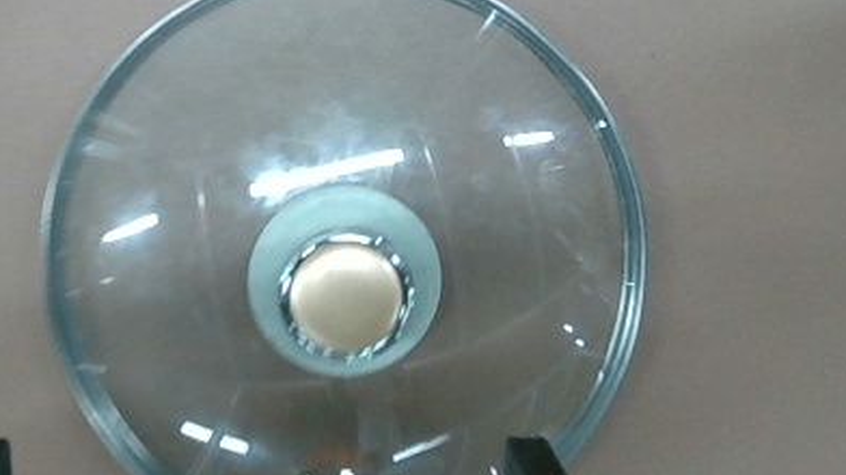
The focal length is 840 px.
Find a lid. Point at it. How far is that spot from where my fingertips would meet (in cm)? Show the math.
Where the fingertips would meet: at (260, 457), depth ≈ 16.4 cm
Lid: at (346, 240), depth ≈ 29.0 cm
Ahead = object depth - fingertip depth = 29.0 - 16.4 = 12.6 cm
Right of the fingertips ≈ 2.2 cm
Down from the fingertips ≈ -2.8 cm
Distance = √(ahead² + right² + down²) = √(12.6² + 2.2² + (-2.8)²) = 13.1 cm
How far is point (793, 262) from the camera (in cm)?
33.3
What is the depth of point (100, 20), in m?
0.338
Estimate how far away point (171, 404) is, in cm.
33.9
